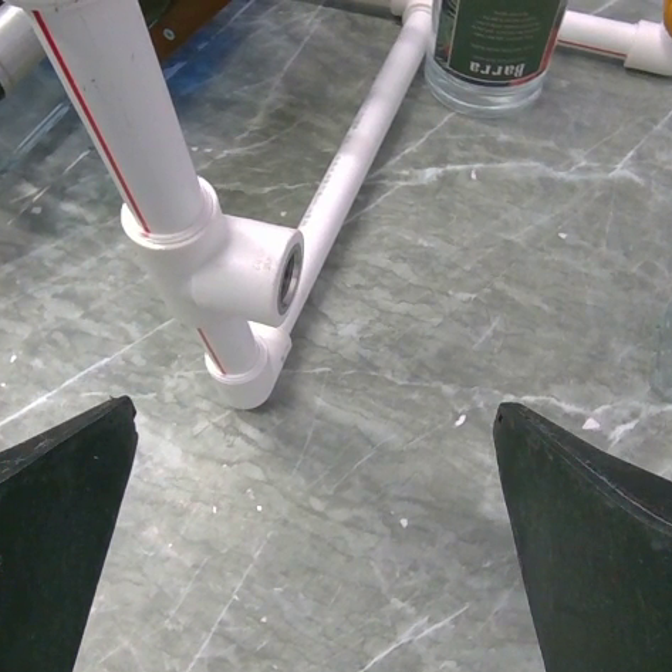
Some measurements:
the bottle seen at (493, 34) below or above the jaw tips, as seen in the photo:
above
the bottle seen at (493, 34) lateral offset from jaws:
4.3 inches to the right
